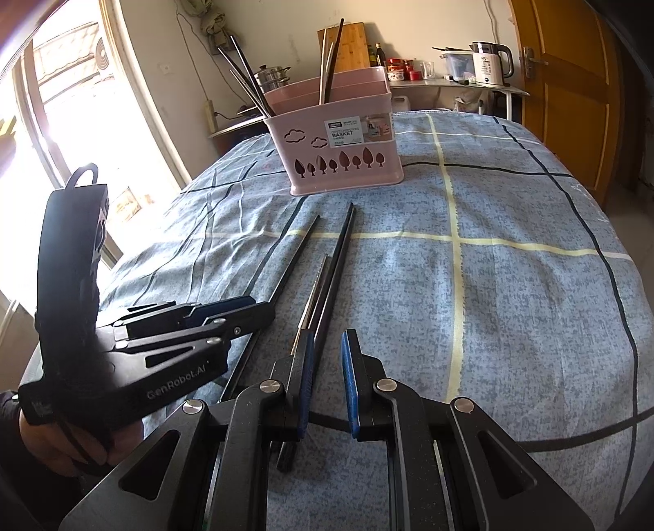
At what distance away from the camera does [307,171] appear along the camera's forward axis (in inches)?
11.42

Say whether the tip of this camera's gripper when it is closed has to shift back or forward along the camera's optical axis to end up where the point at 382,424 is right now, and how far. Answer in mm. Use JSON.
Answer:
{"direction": "back", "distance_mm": 63}

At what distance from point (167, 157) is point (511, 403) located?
170.2 centimetres

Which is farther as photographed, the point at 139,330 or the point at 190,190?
the point at 190,190

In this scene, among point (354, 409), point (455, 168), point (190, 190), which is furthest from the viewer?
point (190, 190)

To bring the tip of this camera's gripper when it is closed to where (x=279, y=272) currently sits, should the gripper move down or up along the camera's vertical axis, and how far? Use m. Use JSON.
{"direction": "up", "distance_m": 0.038}

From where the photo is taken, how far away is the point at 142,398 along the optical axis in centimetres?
7.2

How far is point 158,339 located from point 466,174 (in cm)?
33.2

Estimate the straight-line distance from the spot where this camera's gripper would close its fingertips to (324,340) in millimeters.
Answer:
33

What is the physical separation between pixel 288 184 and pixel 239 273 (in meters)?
0.174

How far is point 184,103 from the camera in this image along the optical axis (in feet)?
3.563

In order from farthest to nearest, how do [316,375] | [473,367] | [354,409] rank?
[316,375], [473,367], [354,409]

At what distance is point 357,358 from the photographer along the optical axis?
96mm

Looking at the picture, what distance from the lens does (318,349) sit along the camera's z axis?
15.6 centimetres

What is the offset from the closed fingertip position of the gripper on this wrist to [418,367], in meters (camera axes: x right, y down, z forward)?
(0.053, 0.018, 0.003)

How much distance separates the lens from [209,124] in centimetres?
129.5

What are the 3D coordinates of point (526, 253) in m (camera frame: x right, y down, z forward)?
(0.165, -0.017, 0.157)

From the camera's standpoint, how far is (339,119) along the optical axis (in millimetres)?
231

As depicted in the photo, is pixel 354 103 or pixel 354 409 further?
pixel 354 103

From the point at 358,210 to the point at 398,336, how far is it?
146mm

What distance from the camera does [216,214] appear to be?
0.333 meters

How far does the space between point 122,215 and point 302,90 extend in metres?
4.194

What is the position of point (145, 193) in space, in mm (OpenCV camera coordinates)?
(-2666, -1197, 2894)

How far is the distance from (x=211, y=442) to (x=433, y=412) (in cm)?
7.2

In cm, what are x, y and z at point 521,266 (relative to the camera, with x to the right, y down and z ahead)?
(15.2, -0.6, 15.1)

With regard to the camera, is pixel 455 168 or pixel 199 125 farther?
pixel 199 125

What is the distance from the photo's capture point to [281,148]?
0.271 metres
